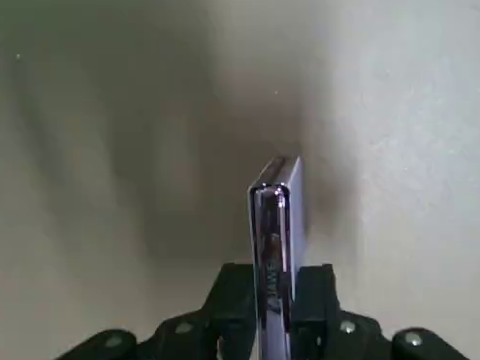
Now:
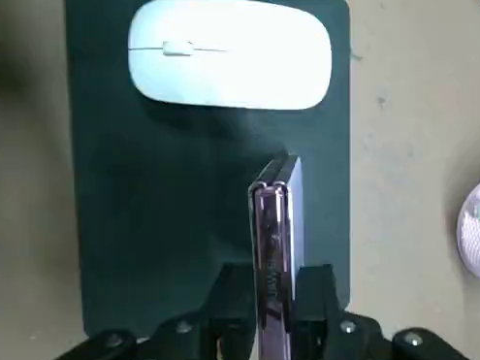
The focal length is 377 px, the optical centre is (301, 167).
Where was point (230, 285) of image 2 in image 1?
on the gripper
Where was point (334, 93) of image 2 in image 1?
out of view
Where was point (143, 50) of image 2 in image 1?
out of view
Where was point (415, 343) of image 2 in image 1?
on the gripper
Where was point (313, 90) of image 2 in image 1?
out of view
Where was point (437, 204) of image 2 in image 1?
out of view
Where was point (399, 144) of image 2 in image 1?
out of view
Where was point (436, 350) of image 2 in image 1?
on the gripper
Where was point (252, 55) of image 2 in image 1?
out of view
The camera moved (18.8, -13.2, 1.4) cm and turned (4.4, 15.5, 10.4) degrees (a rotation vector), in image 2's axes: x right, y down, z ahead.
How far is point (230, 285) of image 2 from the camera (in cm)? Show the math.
Match in image 1: it moves with the camera, so can't triangulate
Depth by eye ≈ 12.9 cm
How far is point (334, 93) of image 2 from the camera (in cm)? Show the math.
Match in image 1: out of view, so can't triangulate
Depth by eye ≈ 24.3 cm
